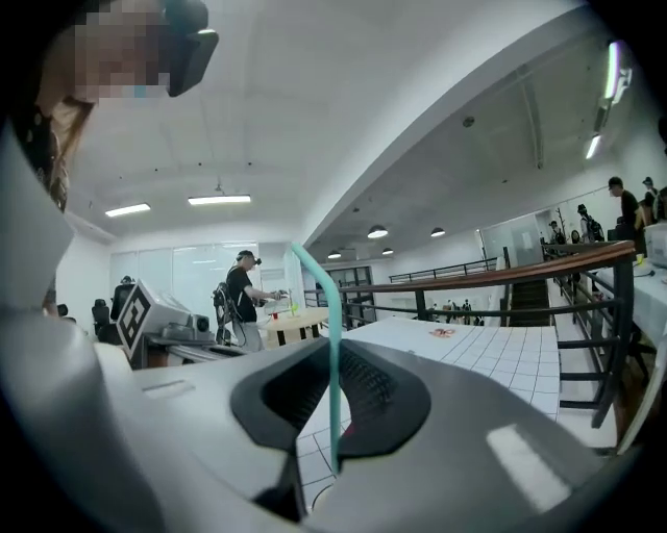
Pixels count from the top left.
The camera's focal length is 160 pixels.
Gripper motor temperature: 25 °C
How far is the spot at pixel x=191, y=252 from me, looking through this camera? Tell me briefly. The z-distance from the camera to the spot at pixel x=191, y=252 is 9.8 ft.
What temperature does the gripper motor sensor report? The gripper motor sensor reports 25 °C.
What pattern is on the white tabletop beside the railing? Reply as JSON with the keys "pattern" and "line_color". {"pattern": "grid of squares", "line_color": "dark"}
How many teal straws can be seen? Just one
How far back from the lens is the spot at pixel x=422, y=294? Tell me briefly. Relative to the camera, the spot at pixel x=422, y=294 sits at a depth of 3.6 ft.
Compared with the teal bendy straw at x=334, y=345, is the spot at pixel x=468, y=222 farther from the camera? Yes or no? yes
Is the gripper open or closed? Closed, holding something thin
